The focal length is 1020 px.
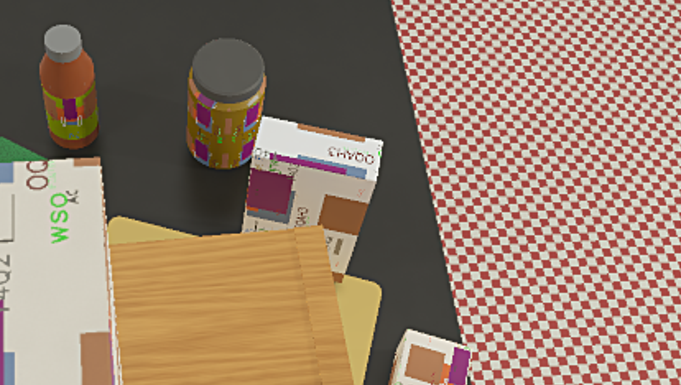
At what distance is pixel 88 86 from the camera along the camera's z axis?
861 millimetres

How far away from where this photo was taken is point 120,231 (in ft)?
2.903

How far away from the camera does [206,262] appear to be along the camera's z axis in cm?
52.5

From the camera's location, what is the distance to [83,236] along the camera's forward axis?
293mm

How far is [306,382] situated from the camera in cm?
50.0
